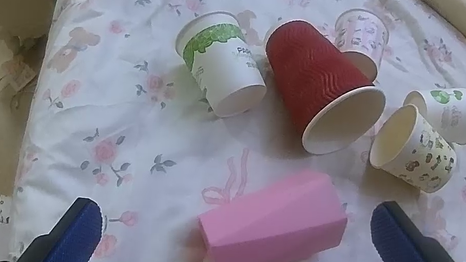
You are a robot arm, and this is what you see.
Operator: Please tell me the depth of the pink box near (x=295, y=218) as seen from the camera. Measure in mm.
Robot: 200 mm.
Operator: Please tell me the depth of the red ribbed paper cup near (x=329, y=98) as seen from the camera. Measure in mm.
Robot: 244 mm.
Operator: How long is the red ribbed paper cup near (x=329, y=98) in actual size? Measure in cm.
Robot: 13.4 cm.
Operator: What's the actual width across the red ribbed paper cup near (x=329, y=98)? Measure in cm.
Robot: 7.2 cm.
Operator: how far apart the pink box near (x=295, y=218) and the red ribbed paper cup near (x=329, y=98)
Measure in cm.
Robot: 9.9 cm.
